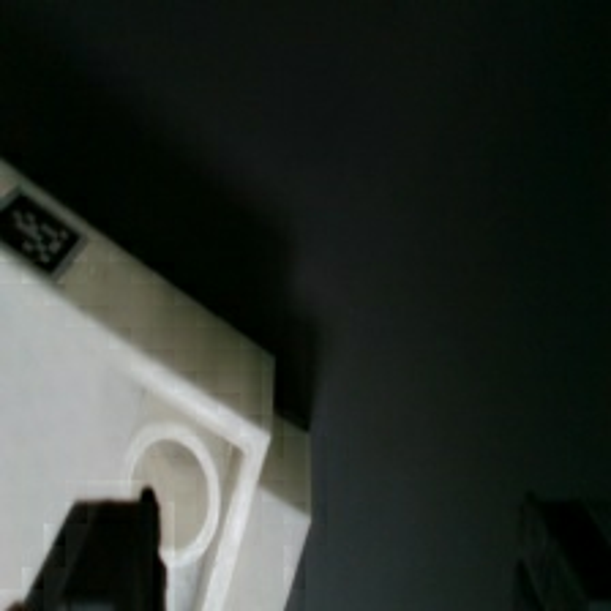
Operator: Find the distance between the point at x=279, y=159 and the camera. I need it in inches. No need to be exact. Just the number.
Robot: 6
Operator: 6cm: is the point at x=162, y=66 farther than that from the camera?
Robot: yep
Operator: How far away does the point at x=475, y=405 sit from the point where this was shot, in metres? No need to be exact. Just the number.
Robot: 0.17
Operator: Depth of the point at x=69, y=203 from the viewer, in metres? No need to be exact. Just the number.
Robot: 0.15
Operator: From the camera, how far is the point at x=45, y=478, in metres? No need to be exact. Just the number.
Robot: 0.17
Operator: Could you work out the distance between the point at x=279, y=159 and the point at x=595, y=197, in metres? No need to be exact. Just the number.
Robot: 0.12
